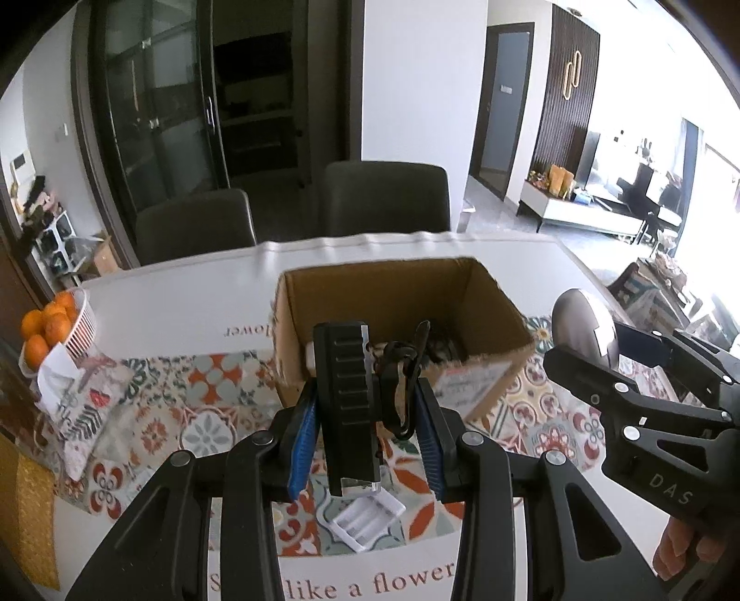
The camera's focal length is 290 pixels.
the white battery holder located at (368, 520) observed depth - 25.0 centimetres
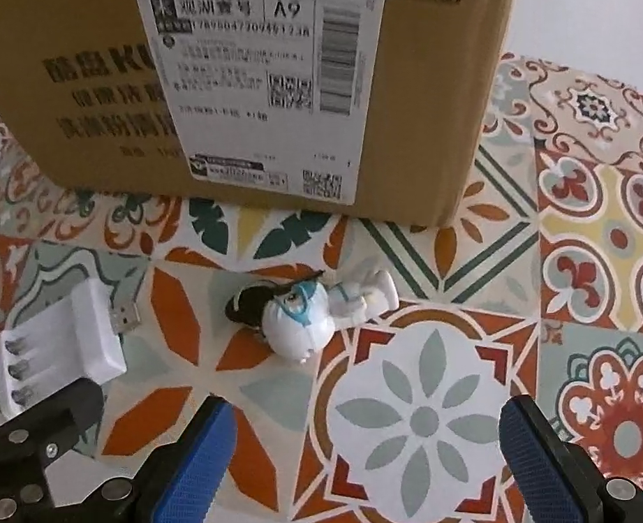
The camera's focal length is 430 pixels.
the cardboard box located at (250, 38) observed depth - 11.7 centimetres
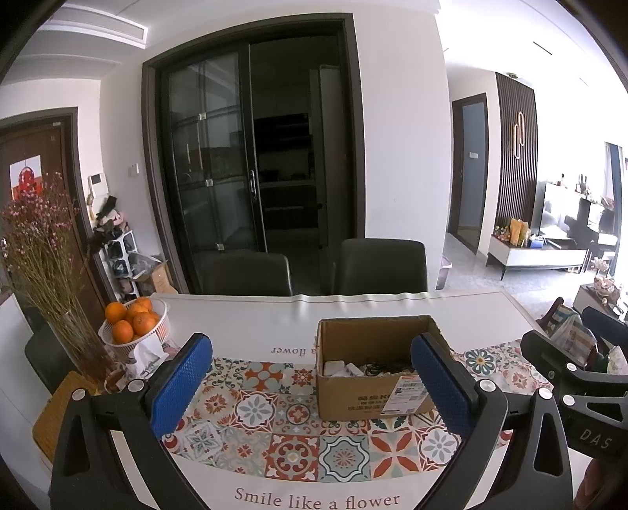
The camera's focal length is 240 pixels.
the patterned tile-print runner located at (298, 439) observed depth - 37.6 centimetres
